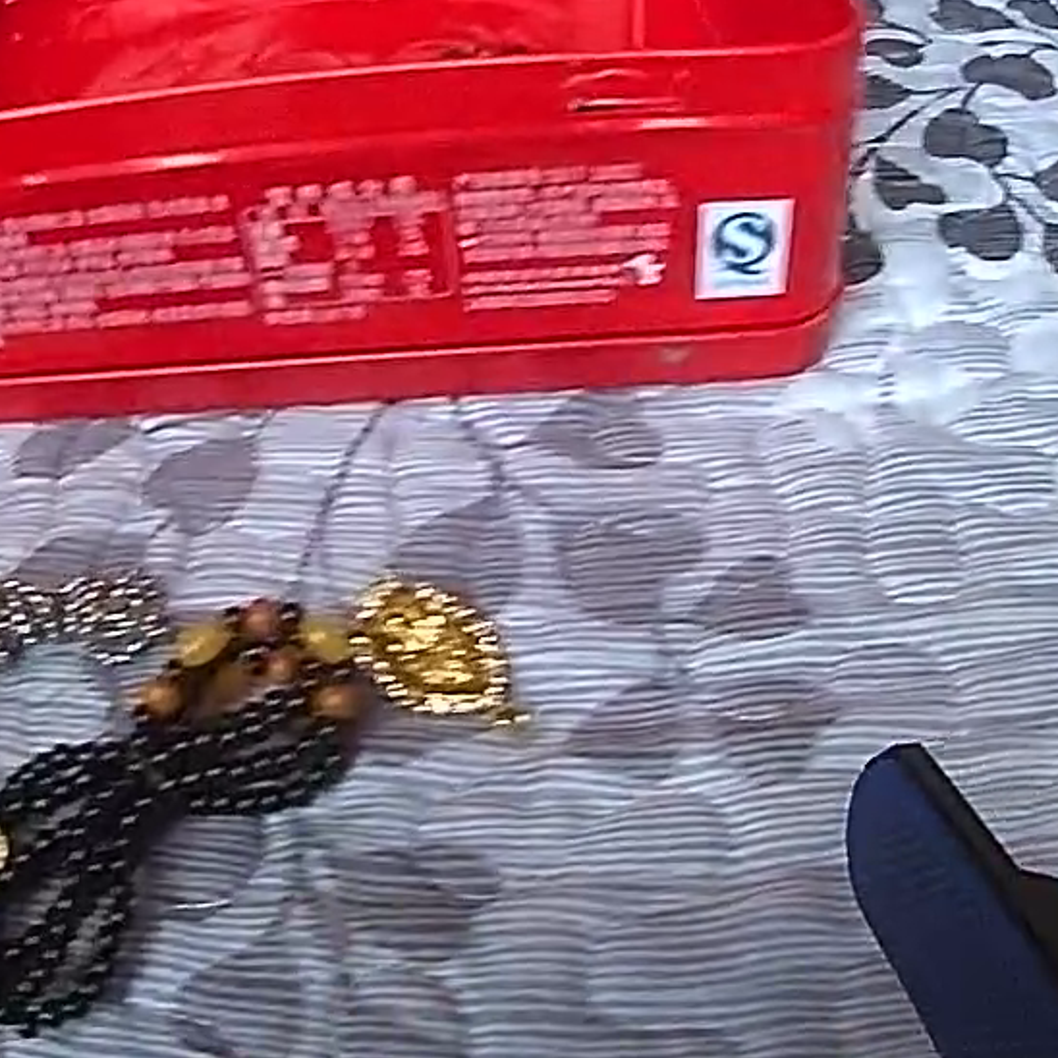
How about the gold pendant at <421, 641>, does it exceed 1 cm across?
Yes

Find the real distance, not the image one, between the gold pendant at <421, 641> and the red tray at <431, 76>.
8.5 cm

